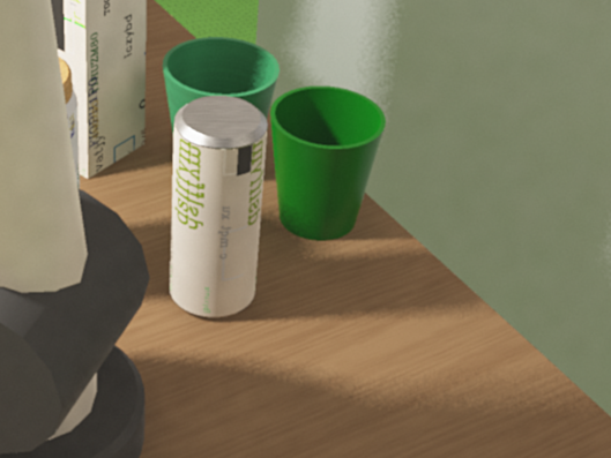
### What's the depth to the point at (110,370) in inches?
around 29.2 in

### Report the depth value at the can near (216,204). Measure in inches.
around 30.6 in

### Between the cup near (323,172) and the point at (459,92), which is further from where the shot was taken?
the point at (459,92)

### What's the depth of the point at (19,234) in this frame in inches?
around 24.4 in

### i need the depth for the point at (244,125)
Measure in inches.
around 30.2 in

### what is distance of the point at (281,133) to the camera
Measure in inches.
around 33.7 in

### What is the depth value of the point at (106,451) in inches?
around 27.4 in

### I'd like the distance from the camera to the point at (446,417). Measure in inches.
around 30.8 in

